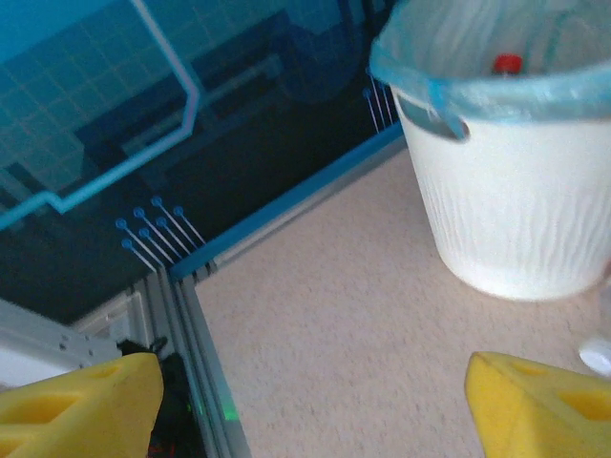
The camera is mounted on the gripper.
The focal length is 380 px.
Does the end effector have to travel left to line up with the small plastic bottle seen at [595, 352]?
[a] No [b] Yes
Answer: a
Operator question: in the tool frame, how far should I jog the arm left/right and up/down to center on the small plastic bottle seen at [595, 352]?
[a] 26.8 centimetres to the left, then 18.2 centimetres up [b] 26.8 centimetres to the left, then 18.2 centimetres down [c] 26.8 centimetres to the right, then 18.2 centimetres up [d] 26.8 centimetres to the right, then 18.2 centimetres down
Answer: d
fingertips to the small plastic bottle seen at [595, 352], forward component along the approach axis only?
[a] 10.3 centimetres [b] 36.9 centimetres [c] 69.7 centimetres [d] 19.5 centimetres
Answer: d
